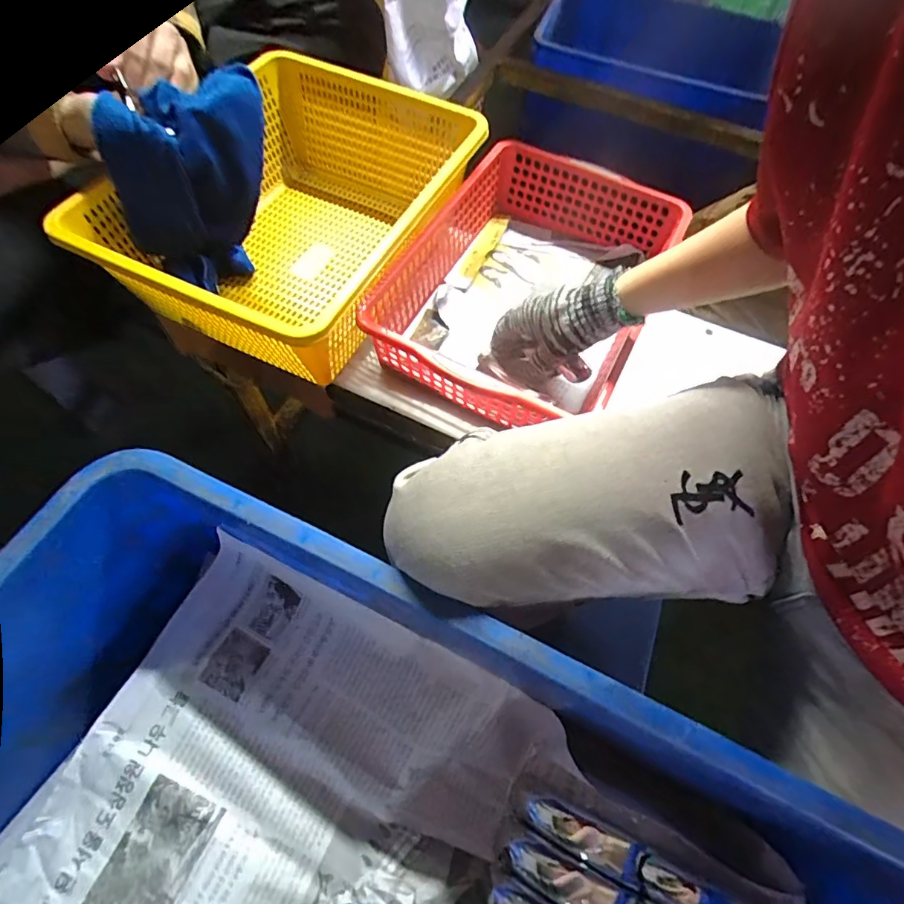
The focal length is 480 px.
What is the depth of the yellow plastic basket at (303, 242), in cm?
55.4
